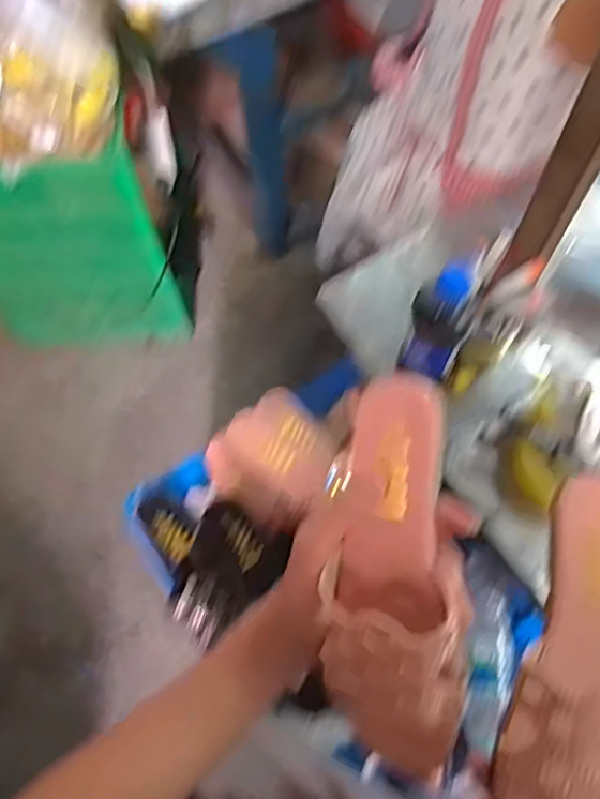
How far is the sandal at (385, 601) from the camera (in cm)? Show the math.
Endpoints: (395, 374), (395, 768)
Physical size: about 23.4 cm
Apparent size = 768 - 374 = 394 px
Focal length: about 700 px
Depth = focal length * physical size / apparent size = 700 * 23.4 / 394 = 41.6 cm
